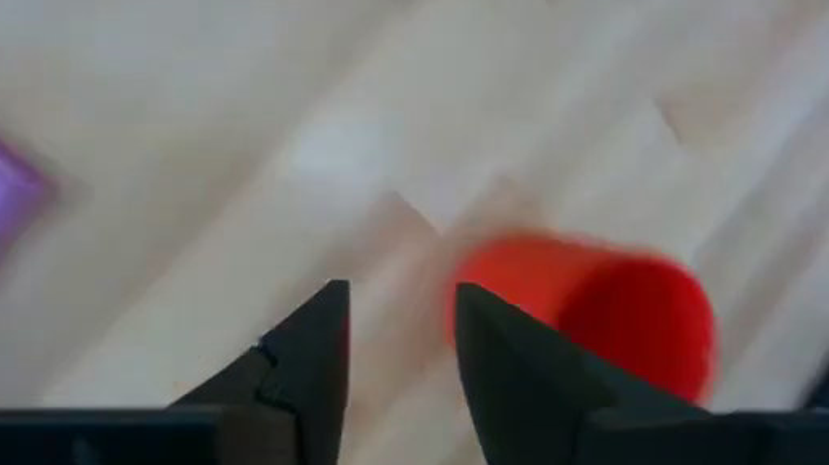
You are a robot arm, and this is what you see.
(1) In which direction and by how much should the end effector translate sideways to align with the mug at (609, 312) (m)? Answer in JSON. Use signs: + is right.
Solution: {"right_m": 0.11}
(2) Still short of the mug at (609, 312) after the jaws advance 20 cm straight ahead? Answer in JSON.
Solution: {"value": false}
